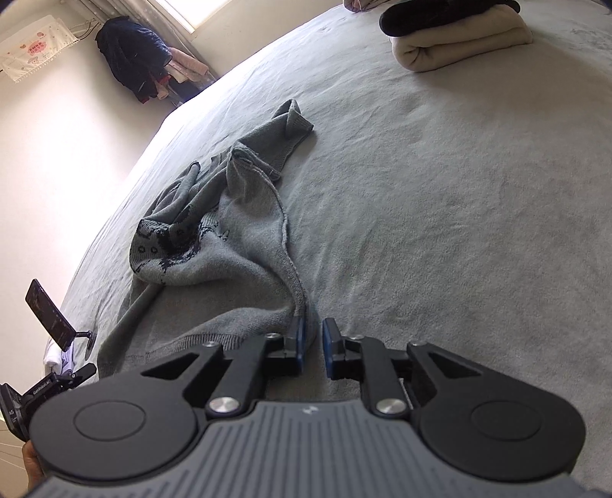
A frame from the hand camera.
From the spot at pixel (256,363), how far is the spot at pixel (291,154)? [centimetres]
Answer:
29 centimetres or so.
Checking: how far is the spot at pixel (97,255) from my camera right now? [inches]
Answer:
Looks like 32 inches.
